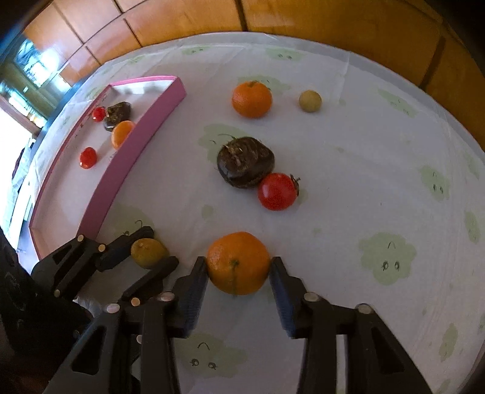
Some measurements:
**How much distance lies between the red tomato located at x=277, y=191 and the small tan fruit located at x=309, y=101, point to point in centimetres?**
10.9

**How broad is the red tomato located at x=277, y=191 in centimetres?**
3.0

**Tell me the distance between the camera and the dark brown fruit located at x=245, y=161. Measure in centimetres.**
13.3

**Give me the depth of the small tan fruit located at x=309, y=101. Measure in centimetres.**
15.2

